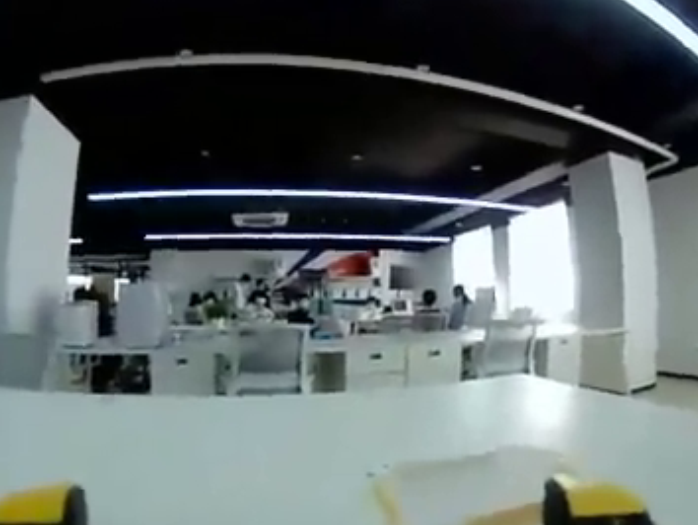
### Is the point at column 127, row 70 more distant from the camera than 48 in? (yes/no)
Yes

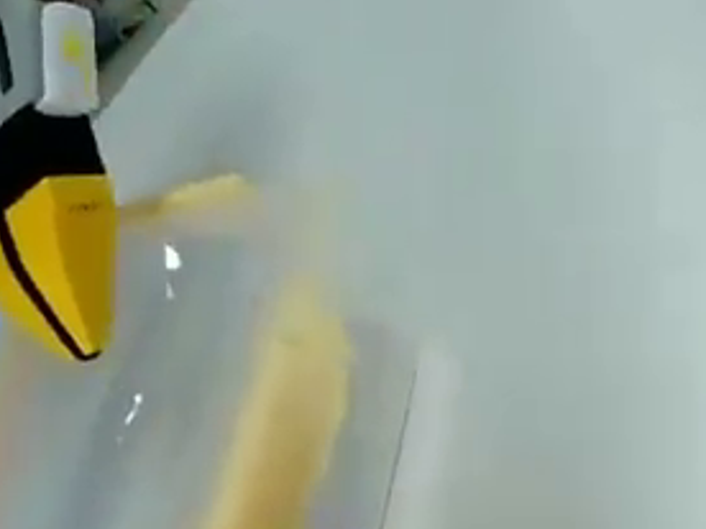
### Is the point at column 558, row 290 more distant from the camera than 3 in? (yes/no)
Yes

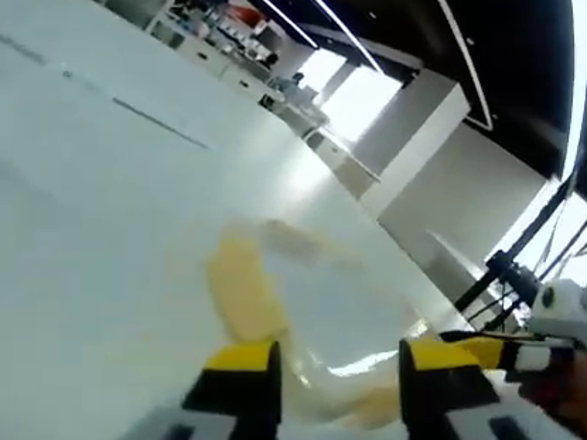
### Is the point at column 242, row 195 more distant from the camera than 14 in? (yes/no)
No

